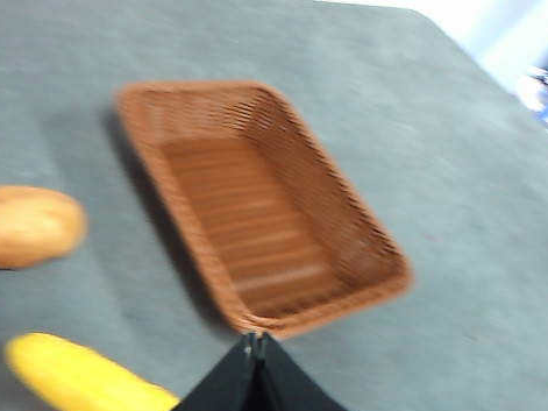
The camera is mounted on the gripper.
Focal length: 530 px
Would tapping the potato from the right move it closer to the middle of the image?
No
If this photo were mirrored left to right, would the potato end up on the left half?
No
